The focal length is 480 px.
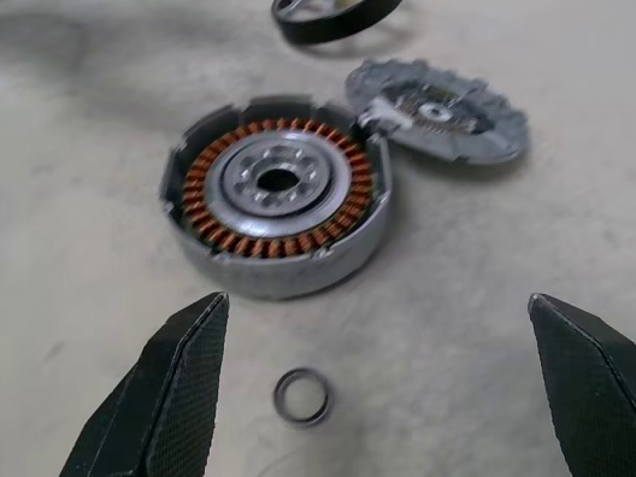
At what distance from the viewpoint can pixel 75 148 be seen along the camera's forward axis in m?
0.239

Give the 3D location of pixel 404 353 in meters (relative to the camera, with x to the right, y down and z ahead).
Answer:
(0.031, 0.041, 0.168)

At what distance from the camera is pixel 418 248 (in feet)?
0.640

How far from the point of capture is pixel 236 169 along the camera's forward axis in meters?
0.193

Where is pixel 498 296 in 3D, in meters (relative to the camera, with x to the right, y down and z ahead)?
(0.070, 0.023, 0.180)

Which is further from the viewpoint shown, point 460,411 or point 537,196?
point 537,196

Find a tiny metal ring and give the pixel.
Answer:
[304, 394]

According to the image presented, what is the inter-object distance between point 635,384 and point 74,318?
7.11 inches

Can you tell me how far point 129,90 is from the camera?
0.267 metres

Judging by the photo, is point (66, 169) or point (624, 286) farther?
point (66, 169)

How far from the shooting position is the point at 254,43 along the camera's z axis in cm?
29.2

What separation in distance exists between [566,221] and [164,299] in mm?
171

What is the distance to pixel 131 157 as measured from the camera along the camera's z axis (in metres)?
0.234

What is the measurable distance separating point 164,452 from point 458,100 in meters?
0.219

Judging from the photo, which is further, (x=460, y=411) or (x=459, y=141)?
(x=459, y=141)

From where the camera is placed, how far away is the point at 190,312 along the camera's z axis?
9.2cm

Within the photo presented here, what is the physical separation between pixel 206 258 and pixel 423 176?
109 millimetres

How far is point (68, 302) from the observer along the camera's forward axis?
0.609ft
